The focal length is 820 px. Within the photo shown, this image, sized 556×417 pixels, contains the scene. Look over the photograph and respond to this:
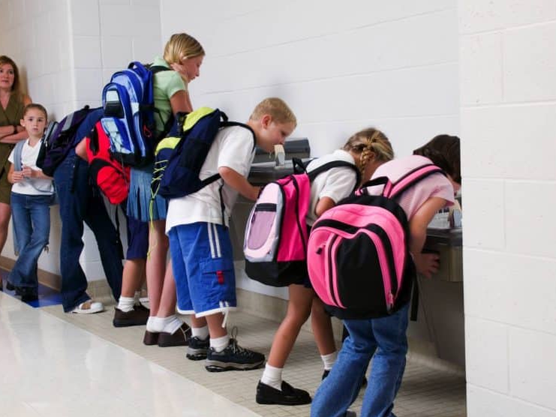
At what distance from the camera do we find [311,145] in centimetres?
407

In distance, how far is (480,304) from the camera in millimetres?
2342

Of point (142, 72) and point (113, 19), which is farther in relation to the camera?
point (113, 19)

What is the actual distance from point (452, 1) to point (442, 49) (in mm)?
191

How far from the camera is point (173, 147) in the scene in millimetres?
3511

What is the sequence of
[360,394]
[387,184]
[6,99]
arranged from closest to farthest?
[387,184], [360,394], [6,99]

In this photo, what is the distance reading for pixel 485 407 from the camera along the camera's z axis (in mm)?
2358

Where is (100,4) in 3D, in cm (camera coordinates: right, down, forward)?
(-112, -128, 516)

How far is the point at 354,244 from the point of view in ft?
7.84

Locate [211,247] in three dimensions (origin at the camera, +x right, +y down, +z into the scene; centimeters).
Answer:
(-28, 16, 339)

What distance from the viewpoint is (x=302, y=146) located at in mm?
4068

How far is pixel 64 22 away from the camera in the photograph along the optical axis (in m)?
5.16

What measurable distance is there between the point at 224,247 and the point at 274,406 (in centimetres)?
74

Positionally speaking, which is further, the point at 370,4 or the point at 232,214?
the point at 232,214

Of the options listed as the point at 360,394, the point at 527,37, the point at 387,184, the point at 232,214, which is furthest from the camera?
the point at 232,214

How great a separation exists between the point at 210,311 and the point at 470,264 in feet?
4.36

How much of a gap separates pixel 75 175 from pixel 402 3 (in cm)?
215

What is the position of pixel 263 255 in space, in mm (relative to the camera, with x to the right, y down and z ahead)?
(-49, 161, 2811)

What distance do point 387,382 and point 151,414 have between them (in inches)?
36.1

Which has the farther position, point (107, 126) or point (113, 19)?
point (113, 19)

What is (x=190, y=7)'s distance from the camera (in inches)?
196

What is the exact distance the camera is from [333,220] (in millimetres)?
2485

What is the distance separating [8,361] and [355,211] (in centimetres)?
207
